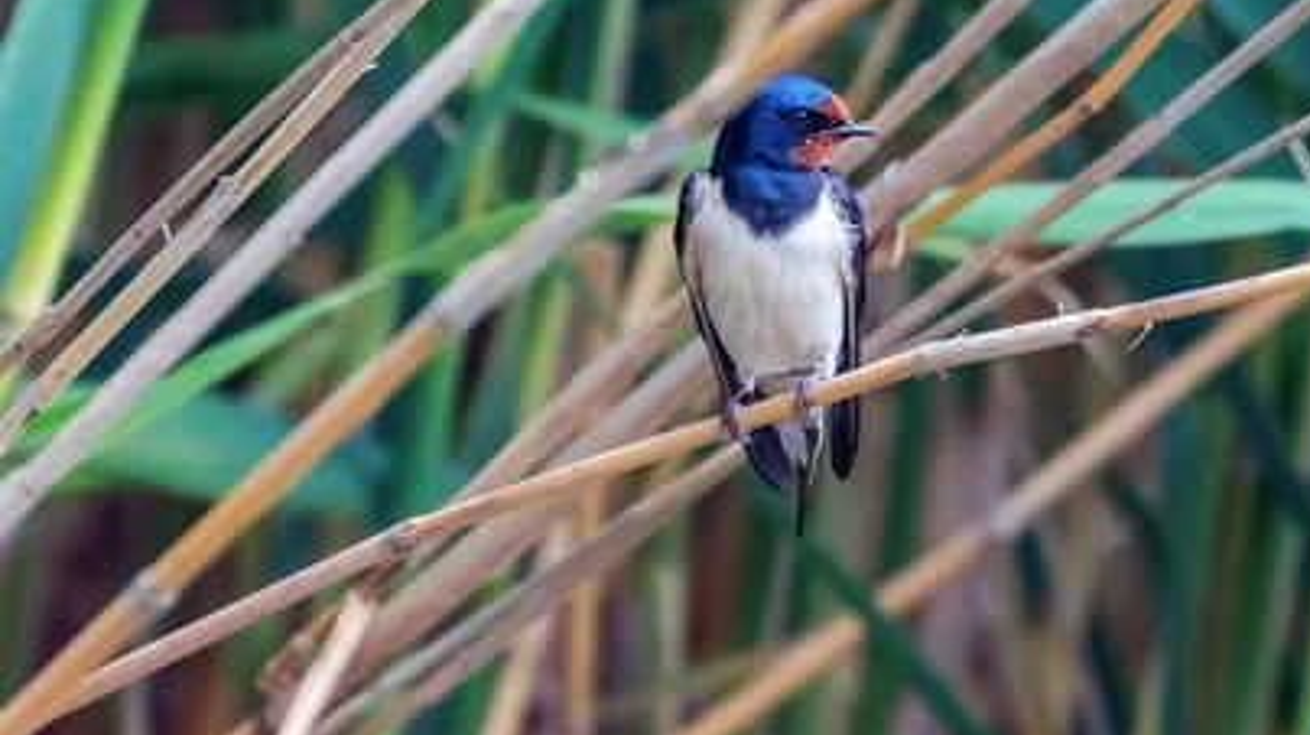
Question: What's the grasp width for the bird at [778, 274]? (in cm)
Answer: 6.0 cm

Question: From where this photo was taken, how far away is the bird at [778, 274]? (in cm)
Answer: 119.7 cm

